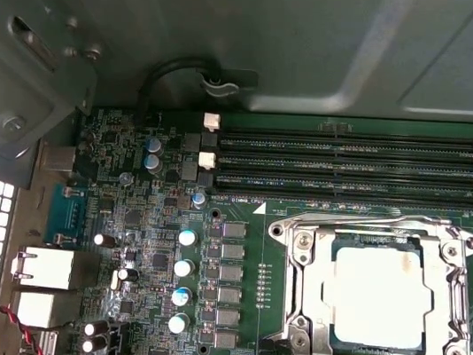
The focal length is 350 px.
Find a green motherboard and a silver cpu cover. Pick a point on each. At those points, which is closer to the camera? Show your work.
Green motherboard: pixel (143, 208), depth ~ 18.6 cm
Silver cpu cover: pixel (376, 287), depth ~ 16.2 cm
Compare the depths: 16.2 < 18.6
Closer to the camera: silver cpu cover
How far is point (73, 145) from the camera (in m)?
0.194
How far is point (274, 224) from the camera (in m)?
0.178
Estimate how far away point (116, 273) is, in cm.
17.8
